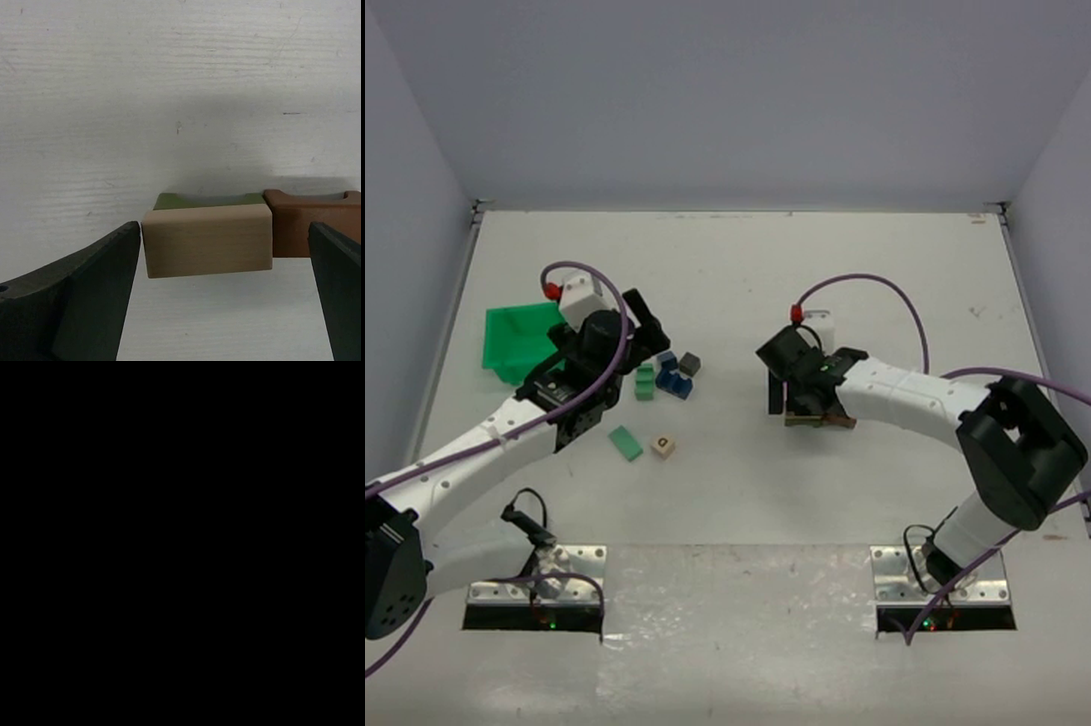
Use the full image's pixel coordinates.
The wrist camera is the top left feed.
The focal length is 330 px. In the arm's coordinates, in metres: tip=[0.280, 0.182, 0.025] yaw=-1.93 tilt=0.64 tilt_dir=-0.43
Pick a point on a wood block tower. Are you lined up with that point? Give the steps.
Wood block tower: pixel (260, 224)
Where the gripper would land, going straight down: (226, 223)
Offset right in the image ≈ 0.015 m
Offset up in the image ≈ 0.000 m
Image right, in the arm's axes = (cos(yaw), sin(yaw)) = (cos(-1.93), sin(-1.93)) = (-0.352, -0.936)
Image up, in the arm's axes = (-sin(yaw), cos(yaw)) = (0.936, -0.352)
Move = offset right * image right + offset up * image up = 0.015 * (-0.352, -0.936) + 0.000 * (0.936, -0.352) = (-0.005, -0.014) m
Goal = tip + move = (0.280, 0.182) + (-0.005, -0.014) = (0.275, 0.168) m
Distance to move = sqrt((-0.005)^2 + (-0.014)^2) = 0.015 m
Lined up (within 0.02 m)? 0.015 < 0.02, so yes
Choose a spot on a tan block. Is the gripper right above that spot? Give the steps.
Tan block: pixel (207, 244)
Where the gripper would land, going straight down: (226, 223)
Offset right in the image ≈ -0.009 m
Offset up in the image ≈ -0.009 m
Image right, in the arm's axes = (cos(yaw), sin(yaw)) = (cos(-1.93), sin(-1.93)) = (-0.352, -0.936)
Image up, in the arm's axes = (-sin(yaw), cos(yaw)) = (0.936, -0.352)
Move = offset right * image right + offset up * image up = -0.009 * (-0.352, -0.936) + (-0.009) * (0.936, -0.352) = (-0.005, 0.012) m
Goal = tip + move = (0.280, 0.182) + (-0.005, 0.012) = (0.275, 0.194) m
Distance to move = sqrt((-0.005)^2 + 0.012^2) = 0.013 m
Lined up (within 0.02 m)? 0.013 < 0.02, so yes
